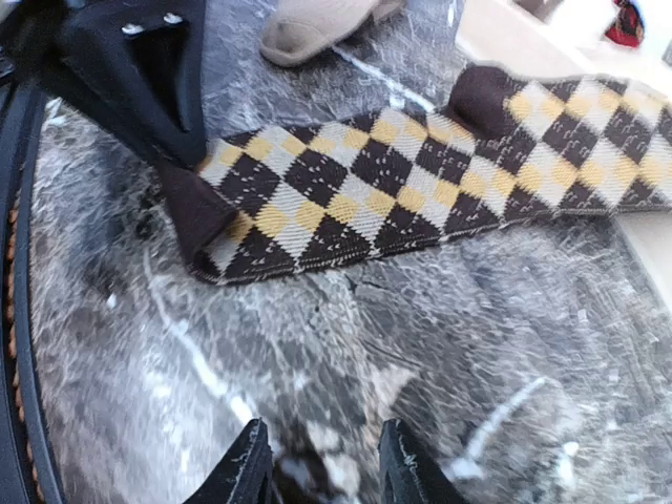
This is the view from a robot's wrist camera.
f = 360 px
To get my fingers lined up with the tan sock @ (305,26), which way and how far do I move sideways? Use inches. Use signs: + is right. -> -0.5
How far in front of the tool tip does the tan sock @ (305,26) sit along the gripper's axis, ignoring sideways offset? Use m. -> 0.155
